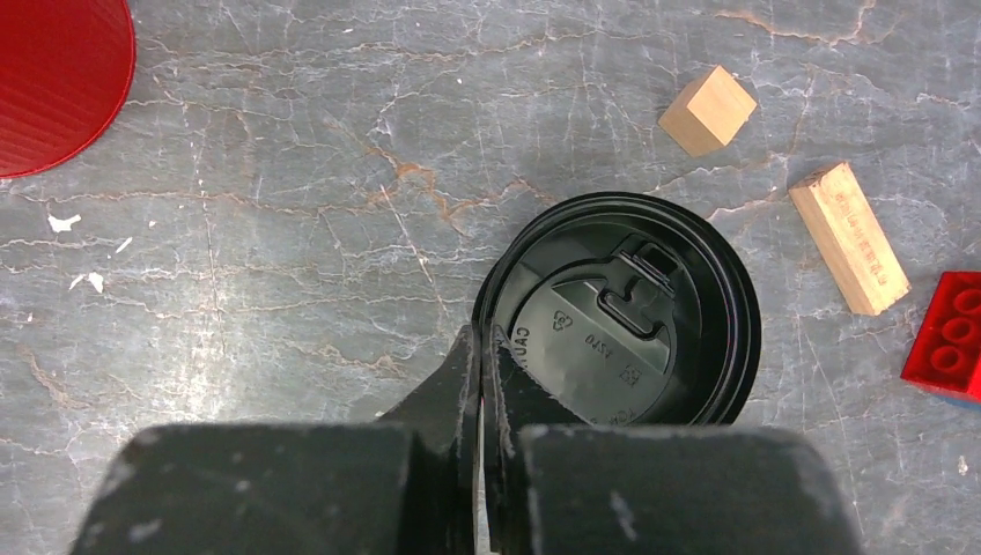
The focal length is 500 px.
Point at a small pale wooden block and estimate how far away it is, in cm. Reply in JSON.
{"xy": [826, 195], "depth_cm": 23.7}
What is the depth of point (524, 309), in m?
0.163
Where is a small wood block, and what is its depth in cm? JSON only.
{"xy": [709, 110], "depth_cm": 21.4}
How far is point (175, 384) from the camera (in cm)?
19.9
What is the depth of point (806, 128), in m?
0.250
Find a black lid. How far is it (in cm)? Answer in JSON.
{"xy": [618, 295], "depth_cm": 17.6}
